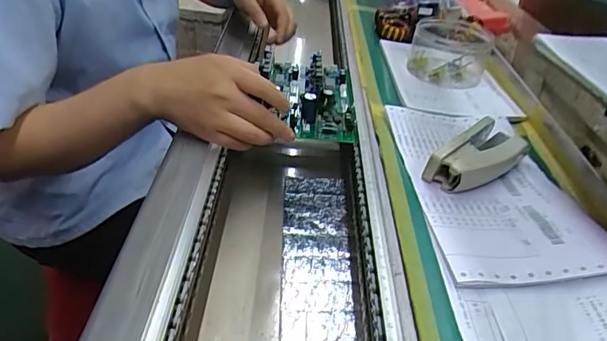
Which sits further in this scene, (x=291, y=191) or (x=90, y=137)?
(x=291, y=191)

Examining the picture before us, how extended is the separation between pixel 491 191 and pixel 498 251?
0.280 feet

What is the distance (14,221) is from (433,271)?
1.851 feet

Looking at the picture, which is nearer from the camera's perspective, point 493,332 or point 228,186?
point 493,332

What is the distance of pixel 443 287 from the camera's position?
32.0 centimetres

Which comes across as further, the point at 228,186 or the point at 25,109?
the point at 228,186

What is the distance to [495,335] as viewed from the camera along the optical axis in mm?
297

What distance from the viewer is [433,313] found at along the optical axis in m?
0.301

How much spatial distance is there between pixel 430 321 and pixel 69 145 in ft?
1.222

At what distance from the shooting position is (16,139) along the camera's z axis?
0.457m

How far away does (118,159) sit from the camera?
63.8 cm

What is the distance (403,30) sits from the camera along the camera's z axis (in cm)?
68.7

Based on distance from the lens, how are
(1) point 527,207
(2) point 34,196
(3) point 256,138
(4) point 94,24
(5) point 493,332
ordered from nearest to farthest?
(5) point 493,332 → (1) point 527,207 → (3) point 256,138 → (4) point 94,24 → (2) point 34,196

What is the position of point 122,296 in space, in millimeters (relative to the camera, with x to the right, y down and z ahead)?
(-115, 80, 298)

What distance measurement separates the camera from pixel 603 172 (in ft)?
1.939

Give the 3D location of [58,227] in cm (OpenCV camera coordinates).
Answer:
(-32.2, 7.5, 61.5)

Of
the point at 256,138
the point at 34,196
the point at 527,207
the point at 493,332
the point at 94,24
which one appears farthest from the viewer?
the point at 34,196

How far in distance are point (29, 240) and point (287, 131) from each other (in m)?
0.418

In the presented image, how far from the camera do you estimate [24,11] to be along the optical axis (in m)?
0.438

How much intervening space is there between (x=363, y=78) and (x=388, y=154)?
17.9cm

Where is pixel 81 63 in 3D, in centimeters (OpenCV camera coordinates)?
(-25.4, -12.3, 53.4)

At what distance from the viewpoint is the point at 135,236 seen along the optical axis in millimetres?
336

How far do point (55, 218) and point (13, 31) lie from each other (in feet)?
0.899
